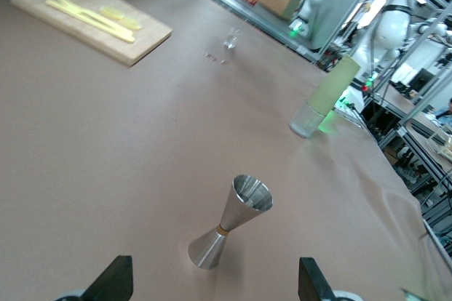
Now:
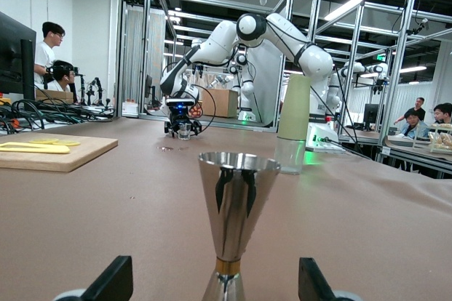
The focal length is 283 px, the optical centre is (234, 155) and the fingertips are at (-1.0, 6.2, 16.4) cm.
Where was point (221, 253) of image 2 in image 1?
[223, 220]
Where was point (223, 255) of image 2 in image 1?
[225, 224]
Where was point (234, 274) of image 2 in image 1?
[224, 235]
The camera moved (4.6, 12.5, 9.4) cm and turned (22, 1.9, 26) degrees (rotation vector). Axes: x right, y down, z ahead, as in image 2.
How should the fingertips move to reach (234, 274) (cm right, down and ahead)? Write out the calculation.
Match in image 1: (224, 235)
Lens distortion: small
With the camera's turn undone = (224, 235) rotated by (-22, -1.9, -26) degrees = (284, 367)
Shift in y = 367 - 274 = 93 px
Pixels from centre = 367 - 155 = 212 px
Depth = (focal length · move down - pixels from centre · move ahead) / shift = (283 · 12.5 - 212 · 9.4) / 93 = (3537.5 - 1992.8) / 93 = 1544.7 / 93 = 16.6 cm
Right of the camera = (x - centre x) · depth / focal length = (234 - 234) · 16.6 / 283 = 0.0 cm
Down from the camera = (y - centre y) · depth / focal length = (274 - 155) · 16.6 / 283 = 7.0 cm
Offset = (right, down, depth) - fingertips = (0.0, 7.0, 16.6) - (-1.0, 6.2, 16.4) = (1.0, 0.8, 0.2) cm
If I closed now, would that point be between the fingertips? yes
